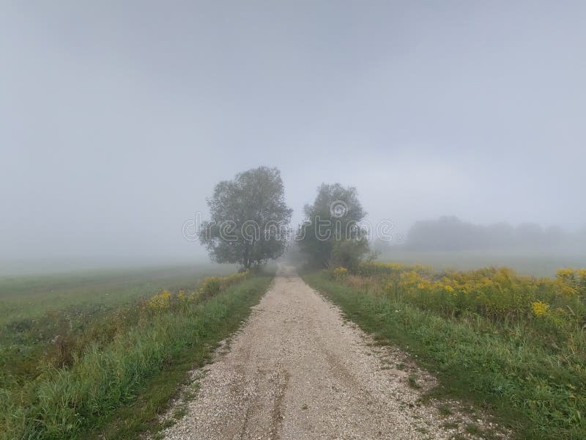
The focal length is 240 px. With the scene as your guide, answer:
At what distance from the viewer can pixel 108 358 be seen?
19.0 ft

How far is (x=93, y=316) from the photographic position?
14016mm

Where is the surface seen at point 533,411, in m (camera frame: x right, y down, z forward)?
(3.93, 3.13, 3.95)

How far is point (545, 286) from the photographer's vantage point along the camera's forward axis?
956 centimetres

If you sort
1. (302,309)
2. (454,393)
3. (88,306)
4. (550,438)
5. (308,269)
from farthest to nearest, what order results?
(308,269)
(88,306)
(302,309)
(454,393)
(550,438)

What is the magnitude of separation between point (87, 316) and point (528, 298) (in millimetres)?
21396

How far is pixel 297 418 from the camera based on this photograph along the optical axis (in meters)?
4.03

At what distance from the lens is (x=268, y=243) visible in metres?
34.2

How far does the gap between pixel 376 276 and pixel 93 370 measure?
19985mm

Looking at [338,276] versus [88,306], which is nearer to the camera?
[88,306]

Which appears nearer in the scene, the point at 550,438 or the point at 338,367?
the point at 550,438

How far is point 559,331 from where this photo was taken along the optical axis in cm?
674

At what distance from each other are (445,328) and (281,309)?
717cm

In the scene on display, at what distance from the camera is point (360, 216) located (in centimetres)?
4041

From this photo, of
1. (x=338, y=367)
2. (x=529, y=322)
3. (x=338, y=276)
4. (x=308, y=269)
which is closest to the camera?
(x=338, y=367)

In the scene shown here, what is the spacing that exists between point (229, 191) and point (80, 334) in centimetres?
2475

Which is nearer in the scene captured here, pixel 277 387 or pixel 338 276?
pixel 277 387

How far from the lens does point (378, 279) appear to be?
1931 cm

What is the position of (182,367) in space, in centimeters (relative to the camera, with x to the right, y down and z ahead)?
(-276, 365, 600)

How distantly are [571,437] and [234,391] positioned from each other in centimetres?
532

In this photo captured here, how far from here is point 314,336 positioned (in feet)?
26.6

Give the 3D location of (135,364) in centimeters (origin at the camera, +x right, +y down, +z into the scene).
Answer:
(-365, 334, 562)

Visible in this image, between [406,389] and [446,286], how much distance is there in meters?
6.71
